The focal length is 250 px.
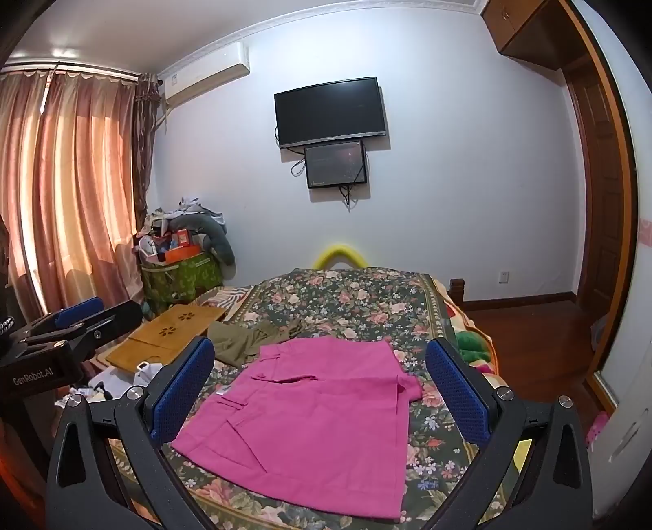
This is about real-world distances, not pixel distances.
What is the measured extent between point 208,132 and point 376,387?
2.150 m

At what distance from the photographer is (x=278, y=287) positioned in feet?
3.386

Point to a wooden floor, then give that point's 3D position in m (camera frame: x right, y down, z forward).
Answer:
[530,338], at (1.446, 0.469, 1.217)

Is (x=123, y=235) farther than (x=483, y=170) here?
Yes

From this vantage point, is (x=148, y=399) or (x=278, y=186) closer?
(x=148, y=399)

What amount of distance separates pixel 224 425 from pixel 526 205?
210.7cm

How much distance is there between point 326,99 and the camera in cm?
141.3

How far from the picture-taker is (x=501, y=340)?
51.53 inches

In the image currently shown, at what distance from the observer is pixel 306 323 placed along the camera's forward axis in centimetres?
86.1

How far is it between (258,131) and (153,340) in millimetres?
1570

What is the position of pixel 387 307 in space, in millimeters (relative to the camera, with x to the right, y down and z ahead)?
(220, 120, 783)

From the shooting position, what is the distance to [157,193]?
199.8 cm

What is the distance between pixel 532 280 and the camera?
1.496 m

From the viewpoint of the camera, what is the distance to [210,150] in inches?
69.56

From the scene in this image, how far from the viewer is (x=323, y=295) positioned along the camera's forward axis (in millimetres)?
957

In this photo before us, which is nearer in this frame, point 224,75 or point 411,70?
point 411,70

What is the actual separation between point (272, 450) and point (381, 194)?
1.607 m

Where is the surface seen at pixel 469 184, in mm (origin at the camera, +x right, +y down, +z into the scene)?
(1032, -585, 1434)
